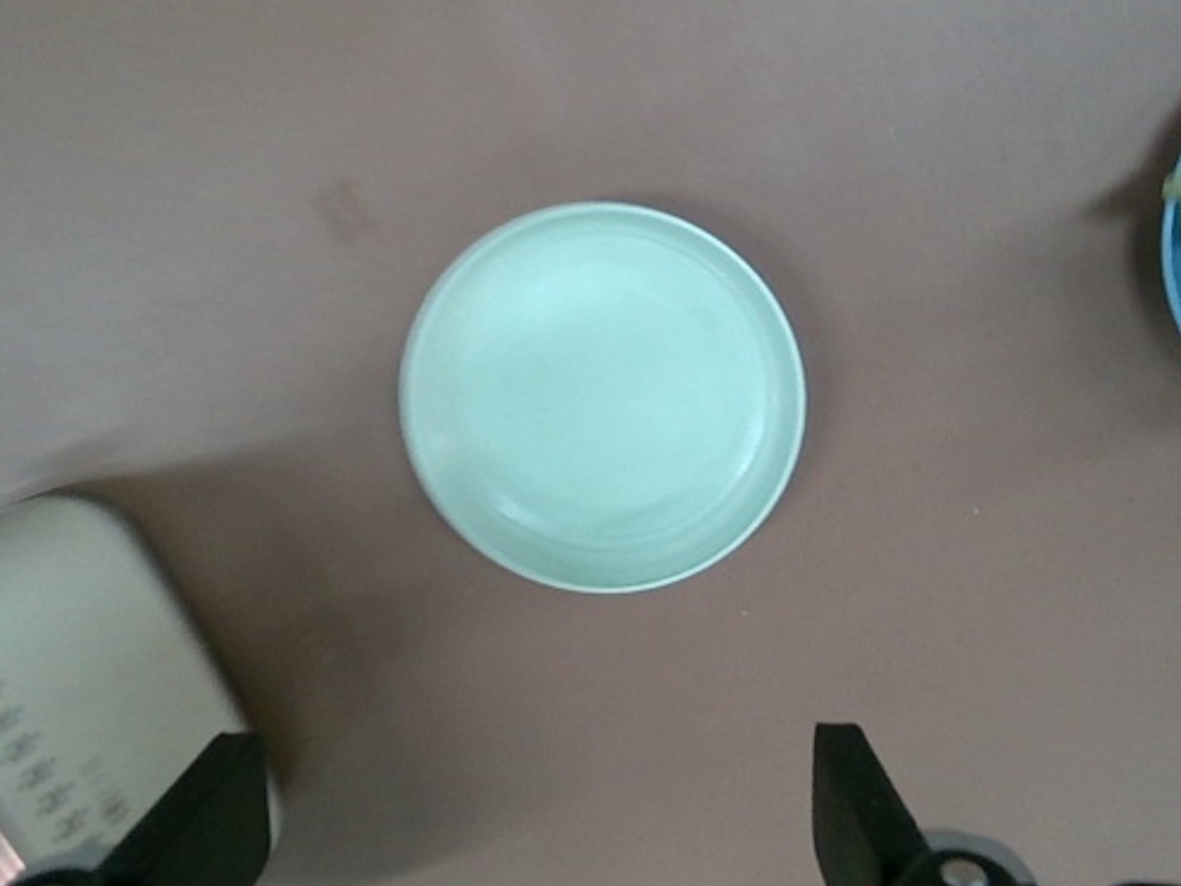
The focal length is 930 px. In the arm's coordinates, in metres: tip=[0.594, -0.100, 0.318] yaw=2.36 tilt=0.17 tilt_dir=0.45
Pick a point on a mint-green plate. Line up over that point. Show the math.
Mint-green plate: pixel (603, 396)
Spot straight below the gripper: (620, 368)
Offset right in the picture ≈ -0.009 m
Offset up in the picture ≈ -0.014 m
Picture right, in the arm's axes = (cos(yaw), sin(yaw)) = (cos(2.36), sin(2.36)) = (-0.710, 0.704)
Picture up, in the arm's axes = (-sin(yaw), cos(yaw)) = (-0.704, -0.710)
Move = offset right · picture right + offset up · picture up = -0.009 · (-0.710, 0.704) + (-0.014) · (-0.704, -0.710) = (0.016, 0.004) m
Target = tip + move = (0.594, -0.100) + (0.016, 0.004) = (0.610, -0.096) m
Length of the move = √(0.016² + 0.004²) = 0.016 m
Lined up before moving (within 0.02 m)? 0.016 < 0.02, so yes
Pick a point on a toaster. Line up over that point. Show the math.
Toaster: pixel (27, 699)
Spot straight below the gripper: (620, 368)
Offset right in the picture ≈ -0.248 m
Offset up in the picture ≈ -0.115 m
Picture right, in the arm's axes = (cos(yaw), sin(yaw)) = (cos(2.36), sin(2.36)) = (-0.710, 0.704)
Picture up, in the arm's axes = (-sin(yaw), cos(yaw)) = (-0.704, -0.710)
Move = offset right · picture right + offset up · picture up = -0.248 · (-0.710, 0.704) + (-0.115) · (-0.704, -0.710) = (0.257, -0.093) m
Target = tip + move = (0.594, -0.100) + (0.257, -0.093) = (0.851, -0.193) m
Length of the move = √(0.257² + (-0.093)²) = 0.273 m
Lined up before moving (within 0.02 m)? 0.273 ≥ 0.02, so no
